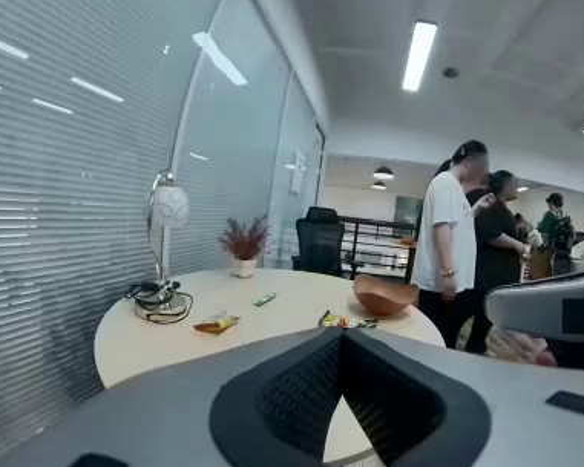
The distance from the camera to the spot at (414,84) is 229 cm.
The distance from the camera to the spot at (250,129) is 147 cm.
The distance from the camera to the spot at (232,121) is 126 cm.
The distance from the camera to the spot at (452,192) is 105 cm.
